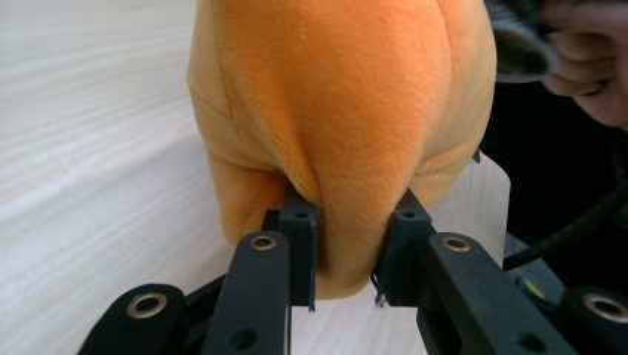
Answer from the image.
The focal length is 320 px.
Operator: Using depth, how far is point (x=216, y=259) from point (x=33, y=138)? Tell me briefly.
Robot: 12.4 cm or so.
Operator: camera to point (x=216, y=259) distance pls
Tell me briefly.
Robot: Around 18.0 cm.
Operator: Point (x=33, y=138) or point (x=268, y=64): which one is farther away from the camera? Tell me briefly.
Robot: It's point (x=33, y=138).
Operator: Is it point (x=482, y=274) or point (x=504, y=71) that's closer to the camera? Tell me briefly.
Robot: Point (x=482, y=274) is in front.
Operator: Camera-to-point (x=162, y=269) range? Tell me briefly.
Robot: Around 16.4 cm.
Operator: What's the z-distance of point (x=283, y=271) from the camera? Tell me briefly.
Robot: Somewhere near 6.3 cm.
Operator: How far are point (x=504, y=71) and point (x=268, y=64) from each other? Tell me briefly.
Robot: 18.4 cm
